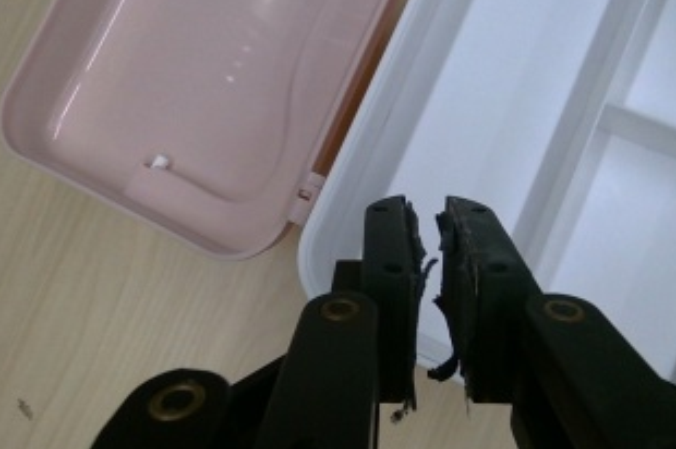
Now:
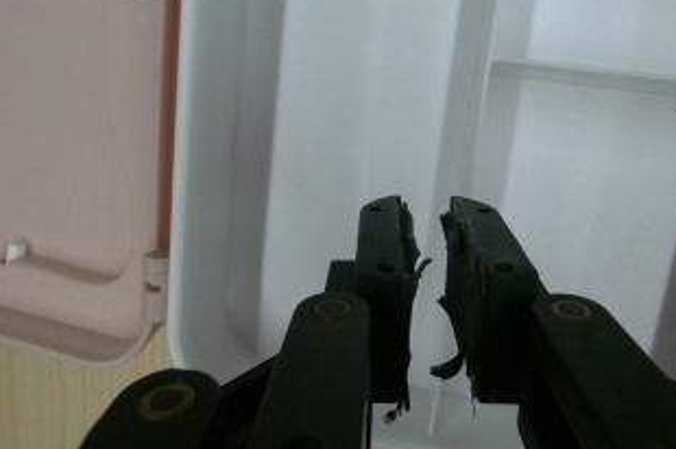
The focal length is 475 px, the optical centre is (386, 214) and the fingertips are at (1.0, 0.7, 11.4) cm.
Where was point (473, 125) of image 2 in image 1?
[573, 150]
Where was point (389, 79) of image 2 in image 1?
[517, 103]
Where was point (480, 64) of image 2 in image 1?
[592, 101]
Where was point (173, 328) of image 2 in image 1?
[307, 239]
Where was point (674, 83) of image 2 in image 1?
out of view
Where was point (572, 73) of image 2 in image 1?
[654, 130]
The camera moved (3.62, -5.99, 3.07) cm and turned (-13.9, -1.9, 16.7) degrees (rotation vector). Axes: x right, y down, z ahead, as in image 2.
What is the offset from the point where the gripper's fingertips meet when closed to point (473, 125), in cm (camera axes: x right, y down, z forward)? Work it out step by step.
Match in image 1: (573, 150)
Lens distortion: small
Corrected for the turn = (573, 150) rotated by (13.9, 1.9, -16.7) degrees = (561, -34)
Parallax in y = -34 − 125 = -159 px
Pixels from centre = -34 − 214 = -248 px
Depth = (focal length × move down − pixels from centre × move ahead) / parallax = (475 × (-5.99) − (-248) × 3.07) / (-159) = (-2845.25 − (-761.36)) / (-159) = -2083.89 / (-159) = 13.1 cm
Right of the camera = (x − centre x) × depth / focal length = (473 − 386) × 13.1 / 475 = 2.4 cm
Down from the camera = (y − centre y) × depth / focal length = (125 − 214) × 13.1 / 475 = -2.5 cm
Offset = (right, down, depth) − fingertips = (2.4, -2.5, 13.1) − (1.0, 0.7, 11.4) = (1.4, -3.2, 1.7) cm
Between the fingers? no
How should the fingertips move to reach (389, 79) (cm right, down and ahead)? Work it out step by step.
Match in image 1: (517, 103)
Lens distortion: small
Corrected for the turn = (517, 103) rotated by (13.9, 1.9, -16.7) degrees = (489, -70)
Parallax in y = -70 − 79 = -149 px
Pixels from centre = -70 − 214 = -284 px
Depth = (focal length × move down − pixels from centre × move ahead) / parallax = (475 × (-5.99) − (-284) × 3.07) / (-149) = (-2845.25 − (-871.88)) / (-149) = -1973.37 / (-149) = 13.2 cm
Right of the camera = (x − centre x) × depth / focal length = (389 − 386) × 13.2 / 475 = 0.1 cm
Down from the camera = (y − centre y) × depth / focal length = (79 − 214) × 13.2 / 475 = -3.8 cm
Offset = (right, down, depth) − fingertips = (0.1, -3.8, 13.2) − (1.0, 0.7, 11.4) = (-0.9, -4.5, 1.8) cm
Between the fingers? no
